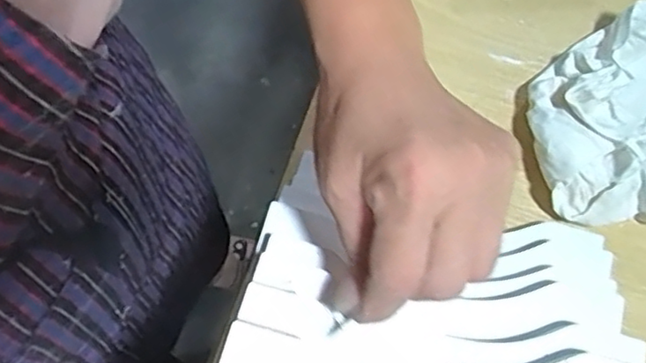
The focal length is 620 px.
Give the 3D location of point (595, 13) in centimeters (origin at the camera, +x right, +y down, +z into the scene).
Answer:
(19.5, -12.0, 44.6)

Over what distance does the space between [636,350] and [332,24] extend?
20.9 centimetres

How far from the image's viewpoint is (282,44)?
4.655ft

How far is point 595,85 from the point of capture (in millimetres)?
377

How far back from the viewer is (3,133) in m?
0.198

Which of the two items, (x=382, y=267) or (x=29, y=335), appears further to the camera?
(x=29, y=335)

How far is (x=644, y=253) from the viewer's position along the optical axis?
0.392 metres

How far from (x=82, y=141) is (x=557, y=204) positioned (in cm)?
27.6

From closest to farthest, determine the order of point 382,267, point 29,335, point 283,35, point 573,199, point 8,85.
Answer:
point 8,85 → point 382,267 → point 29,335 → point 573,199 → point 283,35

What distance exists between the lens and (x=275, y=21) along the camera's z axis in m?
1.449

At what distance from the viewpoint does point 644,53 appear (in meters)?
0.413

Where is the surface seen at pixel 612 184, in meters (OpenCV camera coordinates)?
(0.177, 0.002, 0.379)

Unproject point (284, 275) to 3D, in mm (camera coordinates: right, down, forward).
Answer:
(-18, 45, 296)

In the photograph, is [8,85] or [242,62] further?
[242,62]

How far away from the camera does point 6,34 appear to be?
168 millimetres

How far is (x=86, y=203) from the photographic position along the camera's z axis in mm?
315

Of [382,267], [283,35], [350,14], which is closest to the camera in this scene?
[382,267]

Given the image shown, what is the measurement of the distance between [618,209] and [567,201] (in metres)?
0.033

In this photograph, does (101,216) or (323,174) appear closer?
(323,174)

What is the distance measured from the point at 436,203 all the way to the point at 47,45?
0.454 feet

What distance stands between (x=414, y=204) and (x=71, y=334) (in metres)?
0.216

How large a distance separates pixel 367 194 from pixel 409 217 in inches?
0.88

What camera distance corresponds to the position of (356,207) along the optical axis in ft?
0.832
